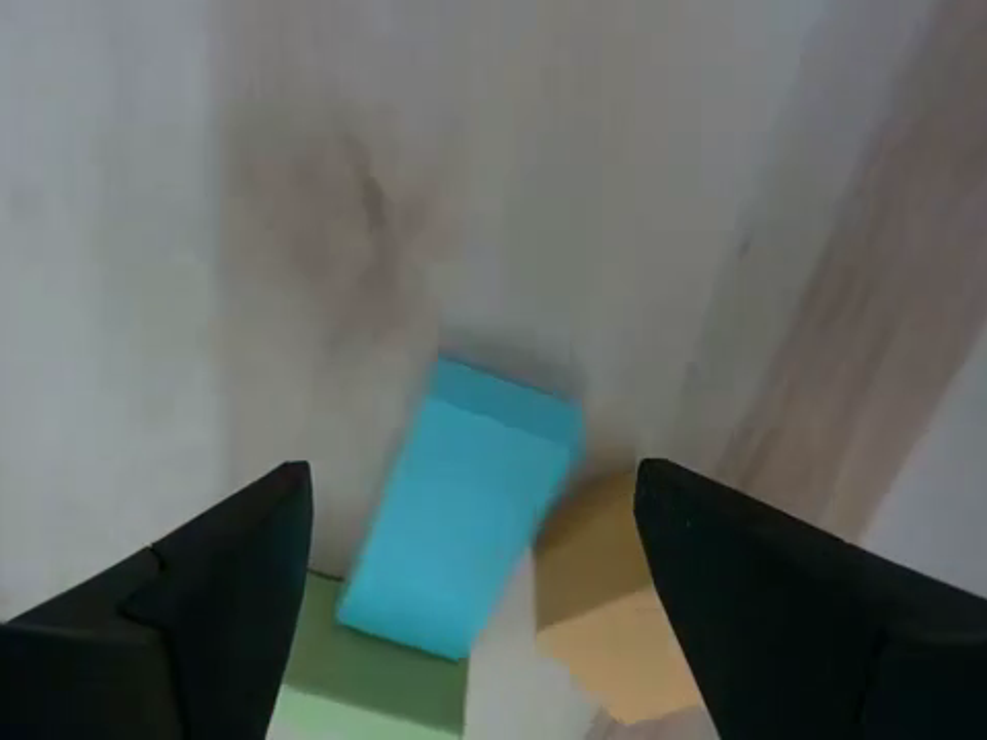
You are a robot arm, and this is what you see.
> Where is the orange block at (601,619) vertically relative to where my hand is pointing, in the wrist camera image in centimetres? Don't use digits.
Two centimetres down.
> vertical offset of the green block at (367,689) from the tool axis in the gripper's frame in centimetres? Don't use digits.
Five centimetres down.
> Lateral shift needed to align the end effector with the green block at (367,689) in centimetres? Don't use digits.
Two centimetres left.
> For the fingertips to meet the light blue bar block at (457,504), what sideways, vertical and forward/back shift is required in centimetres? Don't use digits.
Zero centimetres left, one centimetre down, one centimetre forward.
> Relative to my fingertips, how far to the side is the orange block at (601,619) in centimetres? Don't use digits.
Two centimetres right.
